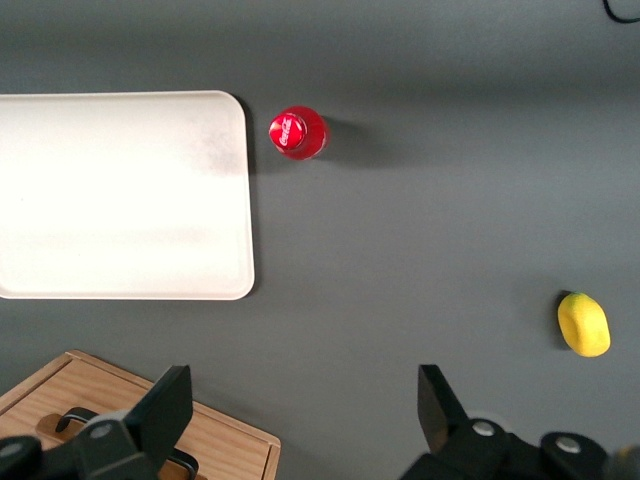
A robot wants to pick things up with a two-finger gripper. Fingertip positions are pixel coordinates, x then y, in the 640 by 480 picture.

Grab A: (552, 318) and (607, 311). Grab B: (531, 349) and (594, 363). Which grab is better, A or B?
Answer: A

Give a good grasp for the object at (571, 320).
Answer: [[567, 351], [597, 294]]

